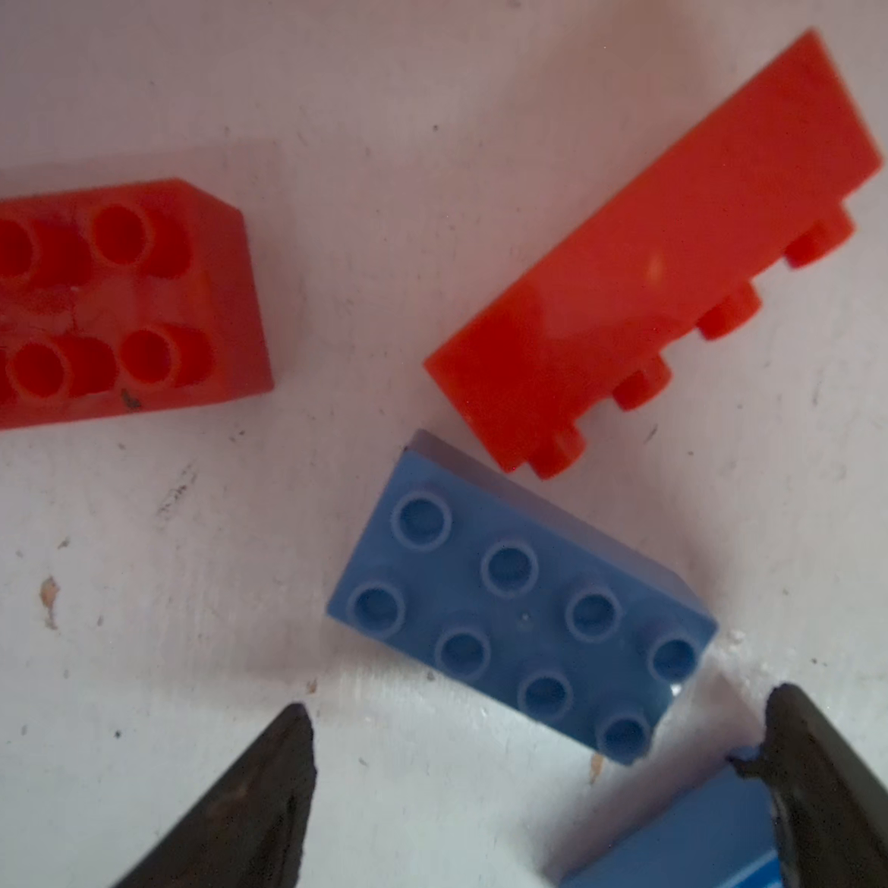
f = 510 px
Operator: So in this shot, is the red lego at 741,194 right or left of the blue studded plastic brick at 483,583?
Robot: Right.
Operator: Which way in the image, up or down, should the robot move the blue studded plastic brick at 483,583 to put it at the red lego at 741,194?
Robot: Up.
